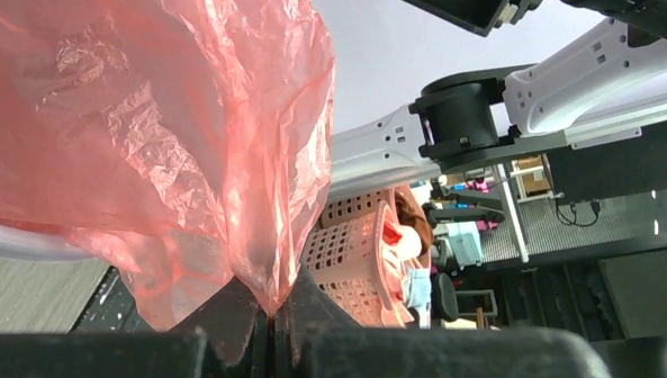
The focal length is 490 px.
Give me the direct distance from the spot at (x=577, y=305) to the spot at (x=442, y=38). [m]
4.588
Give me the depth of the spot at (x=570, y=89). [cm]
43.6
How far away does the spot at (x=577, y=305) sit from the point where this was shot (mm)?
4686
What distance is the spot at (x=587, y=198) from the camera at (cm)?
99.1
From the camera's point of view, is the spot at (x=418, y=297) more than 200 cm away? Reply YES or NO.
NO
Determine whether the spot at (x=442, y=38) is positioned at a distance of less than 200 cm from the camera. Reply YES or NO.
YES
